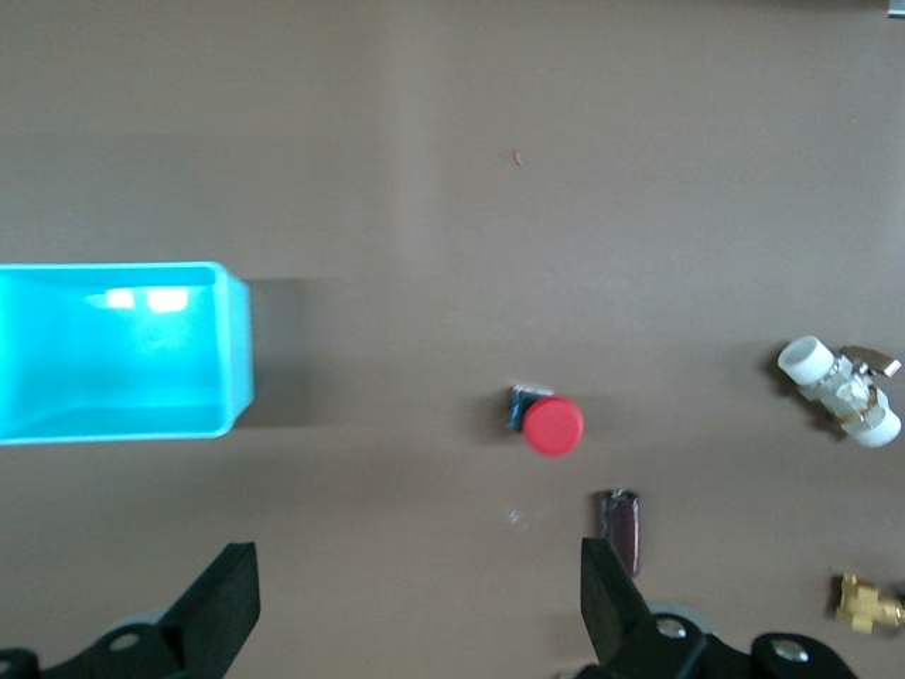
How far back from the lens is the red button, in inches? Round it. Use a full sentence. The camera is separated from the red button by 14 inches.
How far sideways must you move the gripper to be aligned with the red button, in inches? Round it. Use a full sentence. Measured sideways from the fingers, the position of the red button is 3 inches to the right.
